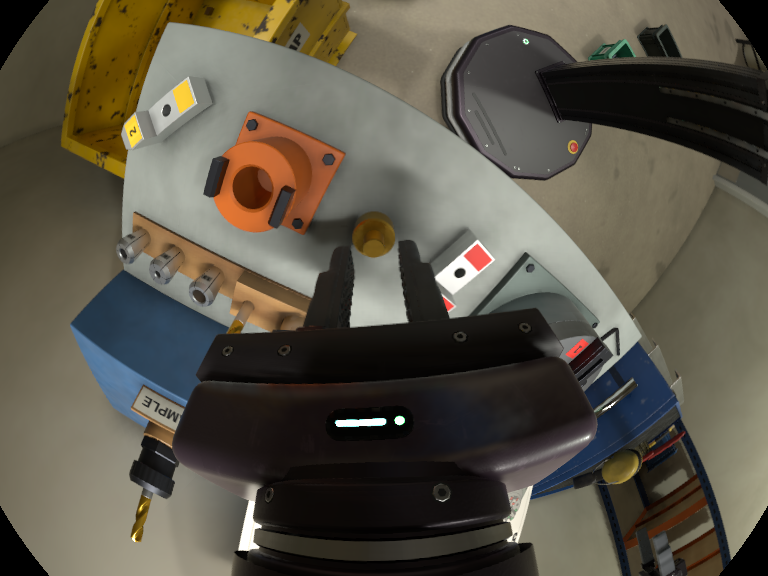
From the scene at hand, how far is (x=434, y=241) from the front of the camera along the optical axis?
0.204 metres

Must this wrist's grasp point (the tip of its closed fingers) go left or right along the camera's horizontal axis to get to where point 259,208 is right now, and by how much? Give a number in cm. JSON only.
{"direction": "left", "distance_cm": 6.6}

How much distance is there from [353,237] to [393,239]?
2.8 centimetres

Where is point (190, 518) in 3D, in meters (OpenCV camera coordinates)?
(-0.260, 0.309, 0.190)

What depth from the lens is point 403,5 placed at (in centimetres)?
55.8

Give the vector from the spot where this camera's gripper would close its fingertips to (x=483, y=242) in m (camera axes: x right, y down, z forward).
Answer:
(0.086, -0.018, 0.042)

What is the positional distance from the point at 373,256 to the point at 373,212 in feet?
0.117

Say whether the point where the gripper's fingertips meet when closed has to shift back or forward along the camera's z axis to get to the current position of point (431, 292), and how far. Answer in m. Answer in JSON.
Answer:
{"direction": "back", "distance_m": 0.052}

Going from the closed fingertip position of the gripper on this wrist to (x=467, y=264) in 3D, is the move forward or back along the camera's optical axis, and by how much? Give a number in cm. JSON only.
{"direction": "forward", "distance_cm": 2.7}

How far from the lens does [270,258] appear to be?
0.208m

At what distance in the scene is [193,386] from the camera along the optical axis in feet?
0.595

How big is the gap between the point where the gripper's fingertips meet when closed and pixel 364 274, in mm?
58

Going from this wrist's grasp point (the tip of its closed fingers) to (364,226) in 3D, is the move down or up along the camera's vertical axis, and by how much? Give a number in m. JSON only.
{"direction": "up", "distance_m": 0.023}

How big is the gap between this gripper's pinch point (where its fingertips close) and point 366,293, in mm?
73

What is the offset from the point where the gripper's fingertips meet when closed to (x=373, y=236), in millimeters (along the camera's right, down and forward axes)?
(-2, -14, 6)

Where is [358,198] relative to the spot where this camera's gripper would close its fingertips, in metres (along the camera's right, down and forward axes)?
(-0.013, -0.045, 0.020)

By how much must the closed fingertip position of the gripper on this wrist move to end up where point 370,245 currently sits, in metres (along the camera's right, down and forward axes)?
(-0.004, -0.008, 0.006)

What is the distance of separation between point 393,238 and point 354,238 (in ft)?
0.089

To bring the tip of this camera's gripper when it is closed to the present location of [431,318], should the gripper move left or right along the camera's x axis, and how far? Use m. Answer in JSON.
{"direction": "right", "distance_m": 0.023}

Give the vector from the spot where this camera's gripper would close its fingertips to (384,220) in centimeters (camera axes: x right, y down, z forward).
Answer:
(0.5, -2.7, 1.4)
